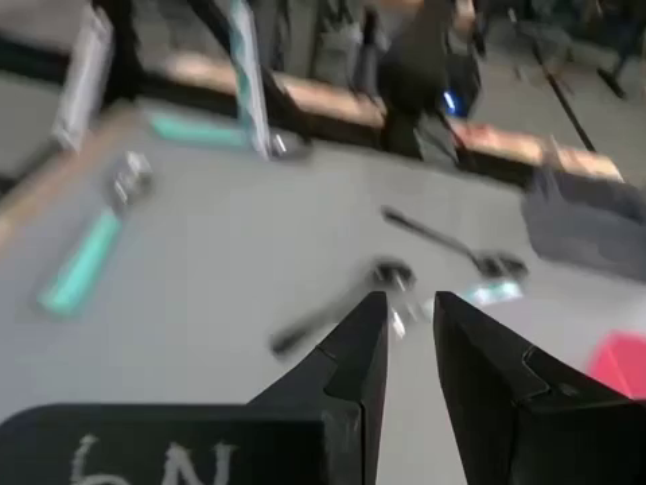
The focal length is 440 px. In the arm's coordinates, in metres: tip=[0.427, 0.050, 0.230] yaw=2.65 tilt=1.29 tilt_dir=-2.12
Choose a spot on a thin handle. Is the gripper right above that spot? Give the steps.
Thin handle: pixel (67, 290)
Where the gripper would land: below the picture
Gap right in the picture ~ -0.214 m
Gap up in the picture ~ 0.164 m
Picture right, in the arm's axes = (cos(yaw), sin(yaw)) = (cos(2.65), sin(2.65)) = (-0.882, 0.472)
Picture up, in the arm's axes = (-sin(yaw), cos(yaw)) = (-0.472, -0.882)
Move = gap right * picture right + gap up * picture up = -0.214 * (-0.882, 0.472) + 0.164 * (-0.472, -0.882) = (0.111, -0.246) m
Goal = tip + move = (0.427, 0.050) + (0.111, -0.246) = (0.538, -0.196) m
Distance to move = sqrt(0.111**2 + (-0.246)**2) = 0.270 m
Lined up (within 0.02 m)? 0.270 >= 0.02, so no
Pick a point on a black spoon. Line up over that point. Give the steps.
Black spoon: pixel (388, 276)
Where the gripper would land: below the picture
Gap right in the picture ~ 0.041 m
Gap up in the picture ~ 0.245 m
Picture right, in the arm's axes = (cos(yaw), sin(yaw)) = (cos(2.65), sin(2.65)) = (-0.882, 0.472)
Picture up, in the arm's axes = (-sin(yaw), cos(yaw)) = (-0.472, -0.882)
Move = gap right * picture right + gap up * picture up = 0.041 * (-0.882, 0.472) + 0.245 * (-0.472, -0.882) = (-0.152, -0.197) m
Goal = tip + move = (0.427, 0.050) + (-0.152, -0.197) = (0.275, -0.147) m
Distance to move = sqrt((-0.152)**2 + (-0.197)**2) = 0.249 m
Lined up before the move (within 0.02 m)? 0.249 >= 0.02, so no
